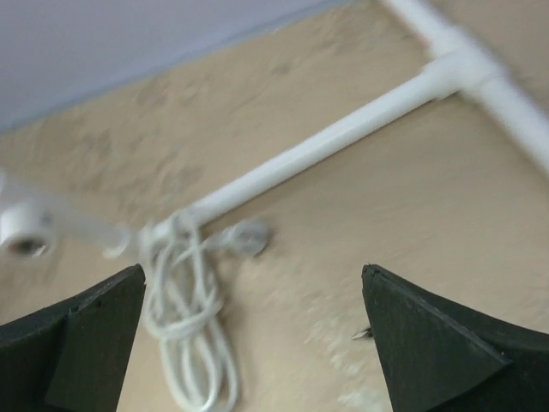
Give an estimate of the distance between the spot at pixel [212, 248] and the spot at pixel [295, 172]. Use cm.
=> 11.2 centimetres.
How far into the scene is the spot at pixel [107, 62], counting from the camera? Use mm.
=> 558 millimetres.
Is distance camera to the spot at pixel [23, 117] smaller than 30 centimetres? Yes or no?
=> No.
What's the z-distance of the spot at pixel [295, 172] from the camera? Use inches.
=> 14.1 inches.
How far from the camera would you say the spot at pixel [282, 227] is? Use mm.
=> 358 millimetres.
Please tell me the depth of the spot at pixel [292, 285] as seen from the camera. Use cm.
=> 33.2 centimetres.
